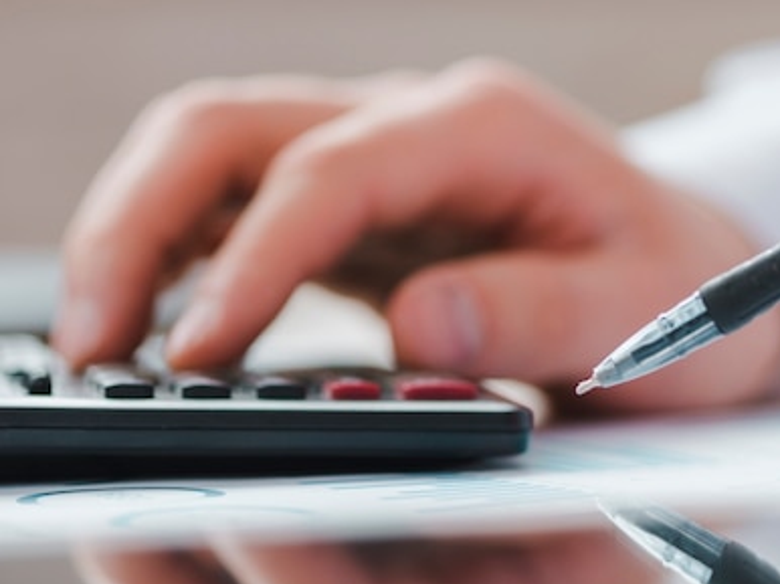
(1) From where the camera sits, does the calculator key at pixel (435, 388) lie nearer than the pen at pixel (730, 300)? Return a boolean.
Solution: false
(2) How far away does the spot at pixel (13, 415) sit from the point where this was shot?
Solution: 36.3 cm
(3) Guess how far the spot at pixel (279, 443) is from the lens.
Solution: 37.2 cm
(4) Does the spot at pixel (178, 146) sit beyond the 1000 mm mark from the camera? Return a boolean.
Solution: false
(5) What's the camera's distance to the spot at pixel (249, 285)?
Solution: 45.4 cm
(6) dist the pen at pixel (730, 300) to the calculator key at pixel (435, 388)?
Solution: 7.5 cm
